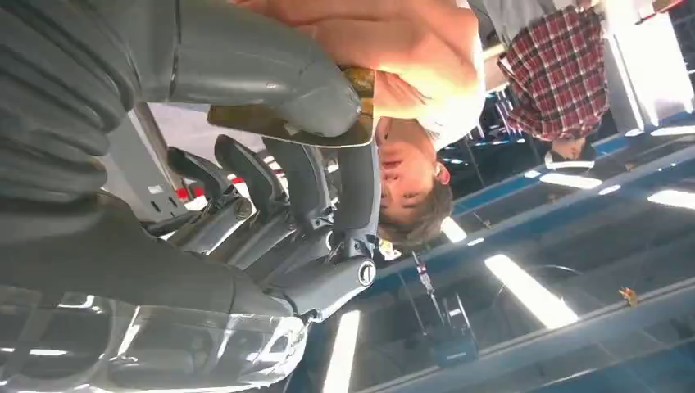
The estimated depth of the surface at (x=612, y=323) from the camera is 2.1m.
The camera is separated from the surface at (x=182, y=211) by 1.4m.
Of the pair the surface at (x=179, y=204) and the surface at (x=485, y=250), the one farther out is the surface at (x=485, y=250).
